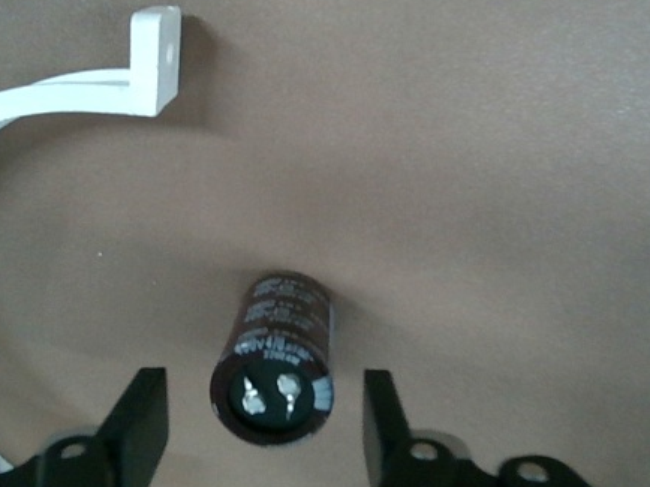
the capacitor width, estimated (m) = 0.024
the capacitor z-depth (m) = 0.130
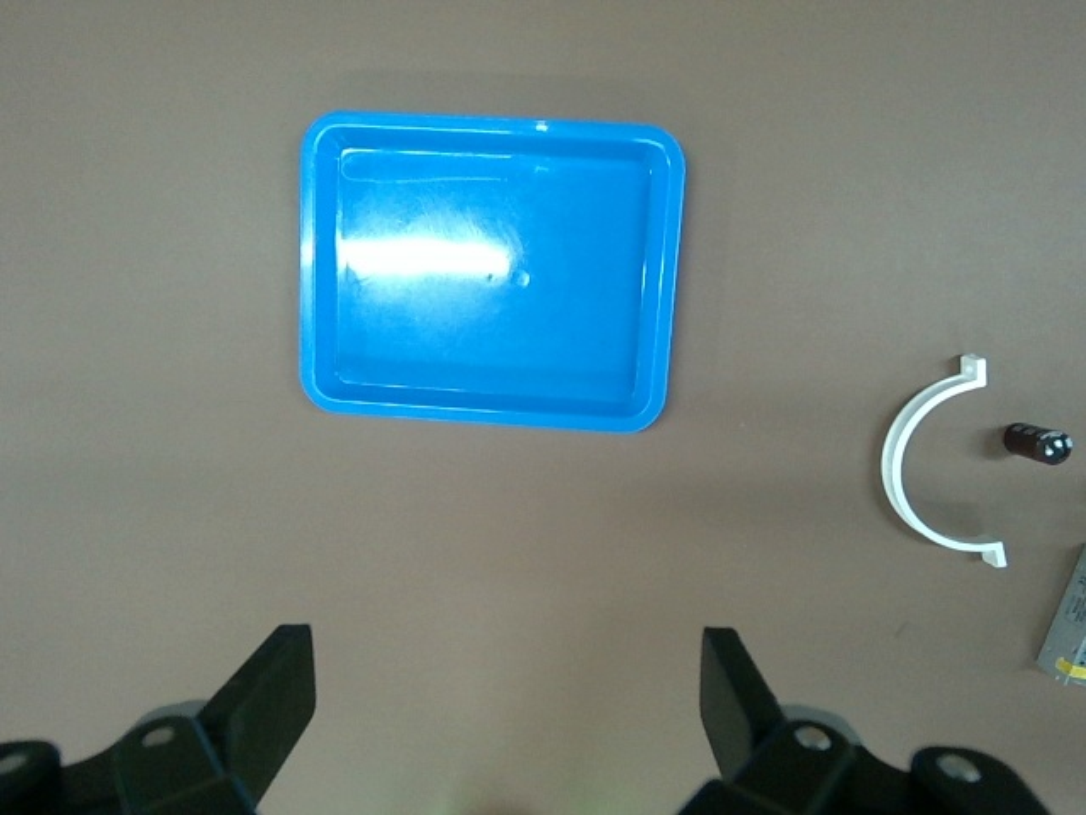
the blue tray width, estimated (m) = 0.334
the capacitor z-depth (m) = 0.554
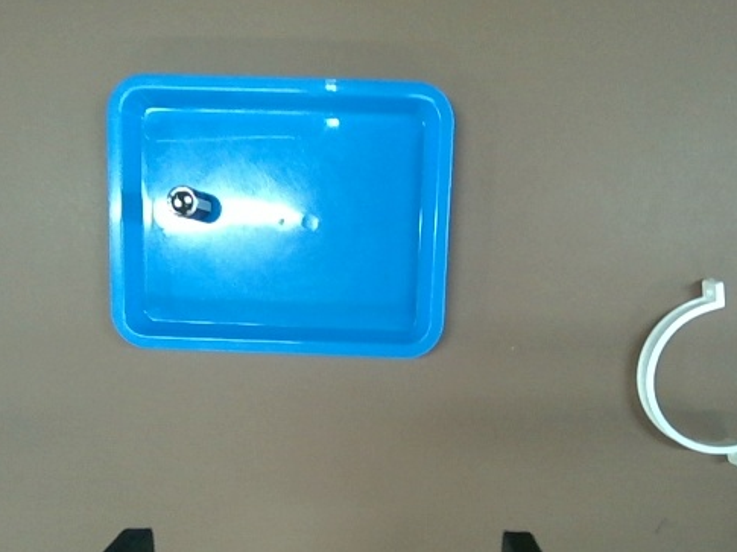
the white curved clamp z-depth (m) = 0.584
